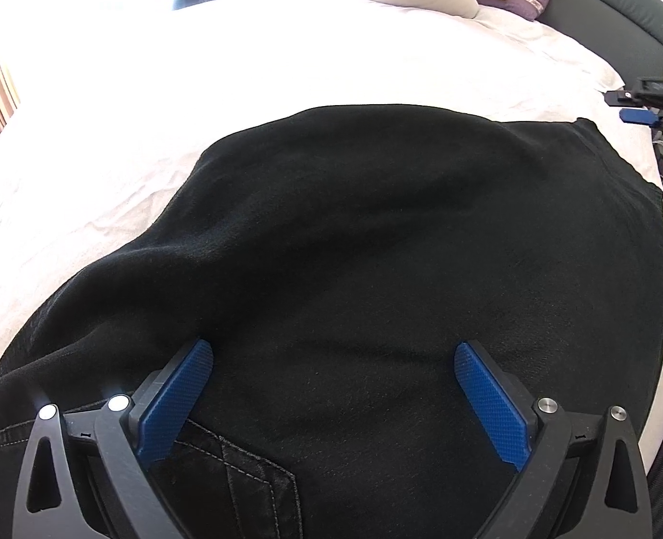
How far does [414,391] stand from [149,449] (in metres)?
0.110

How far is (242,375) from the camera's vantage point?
4.94 inches

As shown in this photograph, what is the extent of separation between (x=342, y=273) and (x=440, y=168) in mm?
86

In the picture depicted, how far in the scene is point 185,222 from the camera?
0.456ft

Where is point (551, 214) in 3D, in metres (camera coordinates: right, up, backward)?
(0.153, 0.037, -0.160)

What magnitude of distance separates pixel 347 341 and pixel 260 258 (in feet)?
0.181

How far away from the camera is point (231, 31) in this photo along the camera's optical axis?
399mm

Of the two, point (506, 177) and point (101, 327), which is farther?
point (506, 177)

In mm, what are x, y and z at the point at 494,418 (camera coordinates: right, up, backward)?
(56, -52, -81)

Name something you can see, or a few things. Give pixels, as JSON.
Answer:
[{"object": "white bed", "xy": [293, 59]}]

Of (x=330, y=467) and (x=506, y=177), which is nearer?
(x=330, y=467)

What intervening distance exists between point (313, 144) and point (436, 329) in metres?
0.117

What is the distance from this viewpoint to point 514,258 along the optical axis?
150mm

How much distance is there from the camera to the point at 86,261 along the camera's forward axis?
15.7 cm

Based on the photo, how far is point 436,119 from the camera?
0.159 meters

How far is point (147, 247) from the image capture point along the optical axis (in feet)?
0.416

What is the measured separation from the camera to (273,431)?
0.115 m
